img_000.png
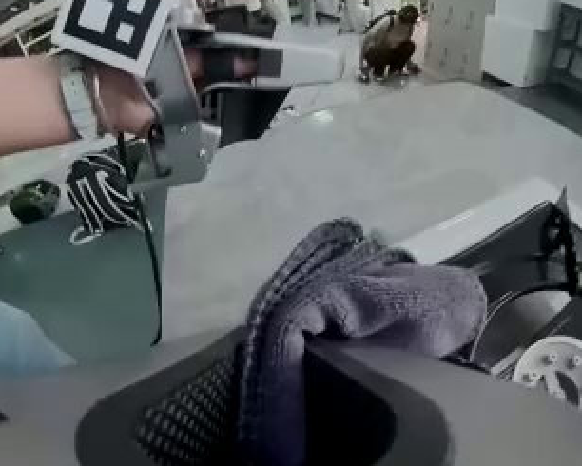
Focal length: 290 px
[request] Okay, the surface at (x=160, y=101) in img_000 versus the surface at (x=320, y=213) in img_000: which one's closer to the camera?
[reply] The surface at (x=160, y=101) in img_000
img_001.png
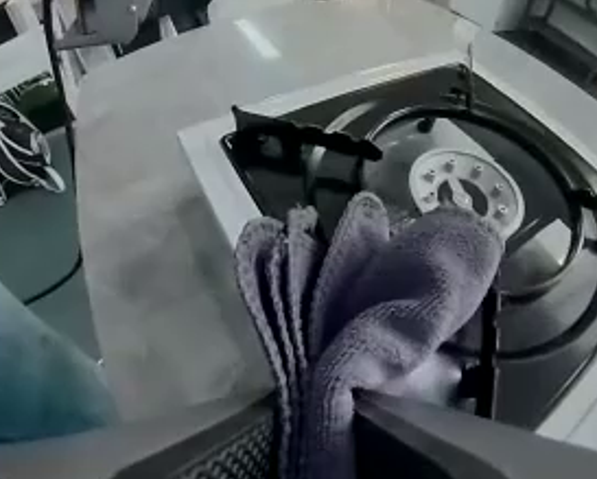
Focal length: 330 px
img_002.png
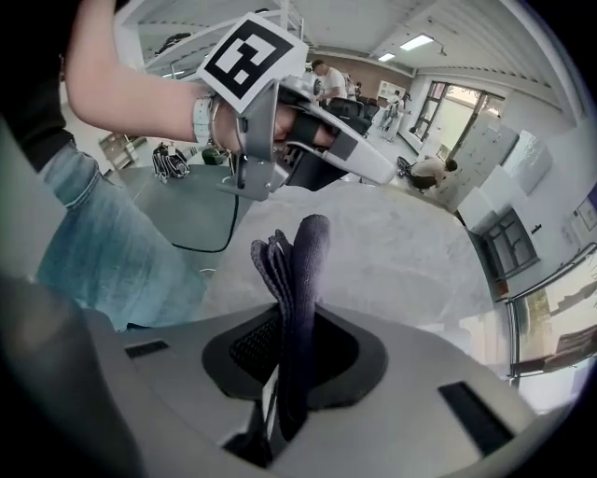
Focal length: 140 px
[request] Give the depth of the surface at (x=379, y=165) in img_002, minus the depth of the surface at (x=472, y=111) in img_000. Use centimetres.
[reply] -32.4 cm
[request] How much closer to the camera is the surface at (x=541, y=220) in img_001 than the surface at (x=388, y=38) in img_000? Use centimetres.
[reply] 232.7 cm
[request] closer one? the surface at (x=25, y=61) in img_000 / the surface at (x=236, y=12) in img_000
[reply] The surface at (x=25, y=61) in img_000
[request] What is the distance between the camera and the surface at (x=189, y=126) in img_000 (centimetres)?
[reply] Roughly 18.3 cm
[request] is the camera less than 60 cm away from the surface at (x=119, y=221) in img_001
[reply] Yes
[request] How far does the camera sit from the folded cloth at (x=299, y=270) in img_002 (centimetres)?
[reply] Roughly 8.7 cm
